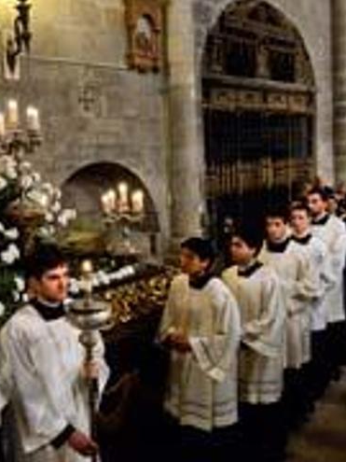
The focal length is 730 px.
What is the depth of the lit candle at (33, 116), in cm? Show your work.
Endpoints: (31, 105), (34, 130)
Physical size ≈ 17.5 cm
Size in pixels = √((34 − 31)² + (130 − 105)²) = 25 px
Distance from the camera = focal length × physical size / size in pixels = 730 × 17.5 / 25 = 511.0 cm
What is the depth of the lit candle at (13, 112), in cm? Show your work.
Endpoints: (12, 98), (13, 129)
Physical size ≈ 20.5 cm
Size in pixels = √((13 − 12)² + (129 − 98)²) = 31 px
Distance from the camera = focal length × physical size / size in pixels = 730 × 20.5 / 31 = 482.7 cm
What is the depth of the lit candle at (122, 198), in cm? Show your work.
Endpoints: (122, 181), (124, 212)
Physical size ≈ 25.4 cm
Size in pixels = √((124 − 122)² + (212 − 181)²) = 31 px
Distance from the camera = focal length × physical size / size in pixels = 730 × 25.4 / 31 = 598.1 cm
